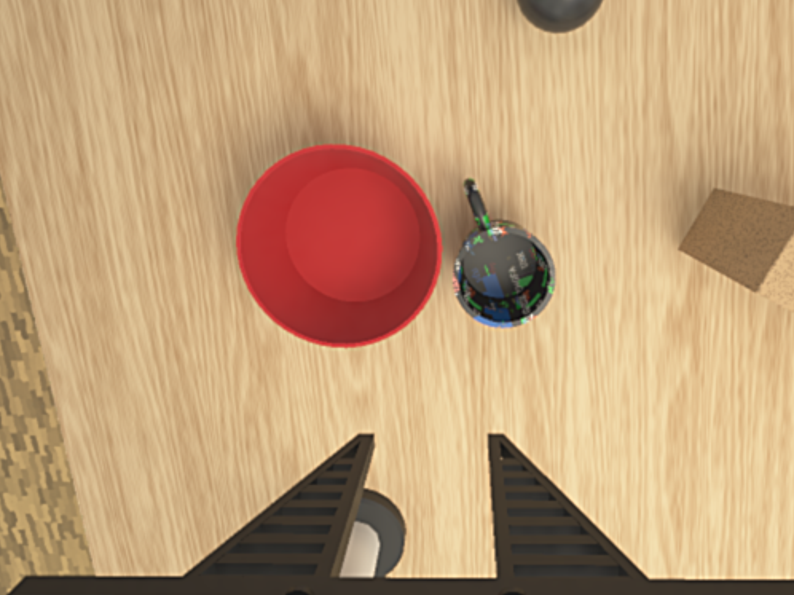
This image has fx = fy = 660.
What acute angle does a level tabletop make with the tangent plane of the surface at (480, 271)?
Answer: Around 0°
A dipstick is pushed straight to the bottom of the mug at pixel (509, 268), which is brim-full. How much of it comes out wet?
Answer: Around 6.3 centimetres
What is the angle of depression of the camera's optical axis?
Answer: Around 75°
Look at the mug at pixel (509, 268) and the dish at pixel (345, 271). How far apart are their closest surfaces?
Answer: Around 0.9 centimetres
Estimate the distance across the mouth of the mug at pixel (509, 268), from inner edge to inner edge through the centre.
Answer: Around 6.7 centimetres
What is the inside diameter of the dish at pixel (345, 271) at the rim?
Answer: Around 14.3 centimetres
